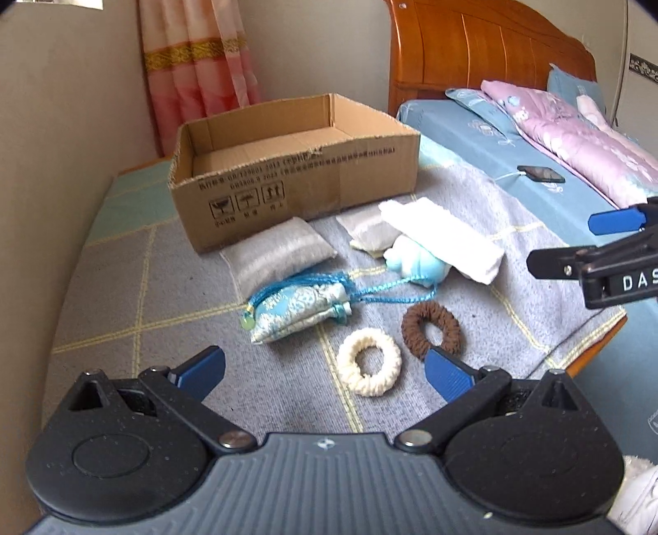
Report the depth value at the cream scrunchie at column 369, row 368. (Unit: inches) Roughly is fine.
8 in

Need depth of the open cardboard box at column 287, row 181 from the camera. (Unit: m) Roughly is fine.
0.27 m

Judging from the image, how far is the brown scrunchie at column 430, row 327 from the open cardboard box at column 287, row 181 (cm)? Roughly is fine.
18 cm

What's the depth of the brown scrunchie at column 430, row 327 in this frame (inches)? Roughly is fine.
9 in

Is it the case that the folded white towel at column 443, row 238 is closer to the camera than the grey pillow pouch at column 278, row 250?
yes

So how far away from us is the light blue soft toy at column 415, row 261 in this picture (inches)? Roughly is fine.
9 in

